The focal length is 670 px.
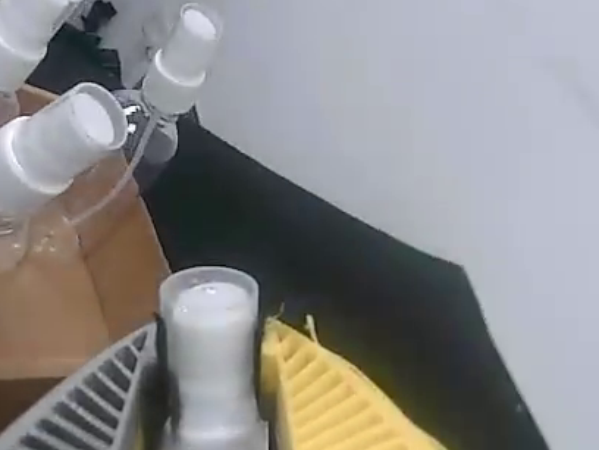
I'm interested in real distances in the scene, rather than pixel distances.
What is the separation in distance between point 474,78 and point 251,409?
88.4 centimetres

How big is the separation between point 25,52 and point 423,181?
809 millimetres

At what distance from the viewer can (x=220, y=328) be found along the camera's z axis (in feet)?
0.40

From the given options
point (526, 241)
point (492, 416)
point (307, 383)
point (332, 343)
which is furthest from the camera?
point (526, 241)

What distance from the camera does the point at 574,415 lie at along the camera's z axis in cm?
78.2

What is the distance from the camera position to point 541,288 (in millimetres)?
832

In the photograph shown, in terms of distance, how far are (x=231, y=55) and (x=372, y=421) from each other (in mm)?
1266

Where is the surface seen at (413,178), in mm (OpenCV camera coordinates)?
(166, -67, 991)

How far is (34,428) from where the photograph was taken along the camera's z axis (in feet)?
0.30

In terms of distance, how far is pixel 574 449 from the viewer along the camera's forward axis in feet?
2.54

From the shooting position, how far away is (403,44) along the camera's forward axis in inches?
40.85

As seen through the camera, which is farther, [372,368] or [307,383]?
[372,368]

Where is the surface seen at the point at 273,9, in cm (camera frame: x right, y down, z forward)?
(-4.9, -40.0, 125.2)

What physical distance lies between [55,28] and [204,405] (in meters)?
0.15

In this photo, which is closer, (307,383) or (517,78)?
(307,383)

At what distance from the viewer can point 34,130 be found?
0.555 feet

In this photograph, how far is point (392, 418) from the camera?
0.337ft

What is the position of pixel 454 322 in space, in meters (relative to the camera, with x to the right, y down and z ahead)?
(0.175, 0.111, 0.769)

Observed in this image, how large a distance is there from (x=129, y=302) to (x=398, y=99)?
2.514 feet

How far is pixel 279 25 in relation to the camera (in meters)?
1.23

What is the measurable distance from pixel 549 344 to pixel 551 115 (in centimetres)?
28.4

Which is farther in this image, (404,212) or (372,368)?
(404,212)

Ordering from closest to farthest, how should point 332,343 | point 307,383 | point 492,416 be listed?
point 307,383 → point 332,343 → point 492,416
